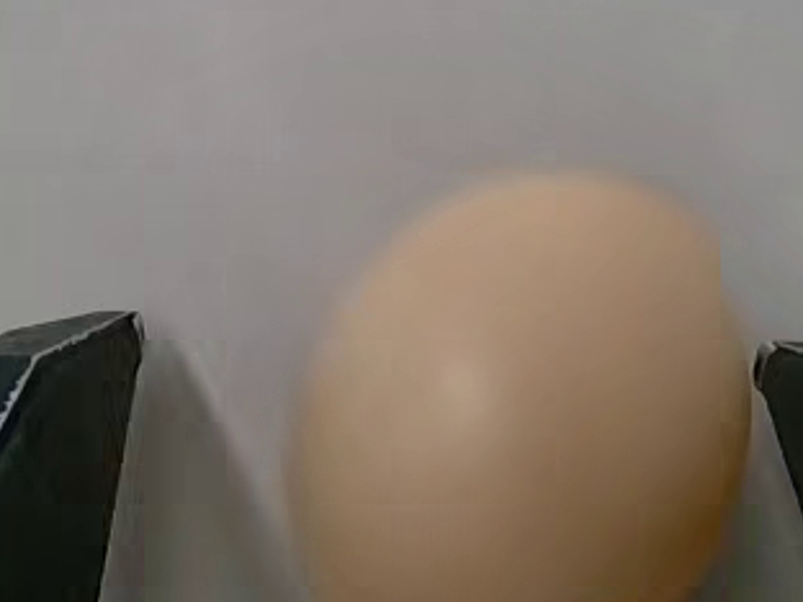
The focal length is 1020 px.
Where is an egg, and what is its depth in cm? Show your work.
Location: (526, 412)
Opposite edges: (292, 442), (745, 442)
Size in pixels = 745 - 292 = 453 px
Physical size: about 3.9 cm
Distance from the camera = focal length * physical size / size in pixels = 1020 * 3.9 / 453 = 8.8 cm
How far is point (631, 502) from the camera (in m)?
0.082
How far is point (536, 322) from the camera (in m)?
0.080
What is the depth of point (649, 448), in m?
0.083
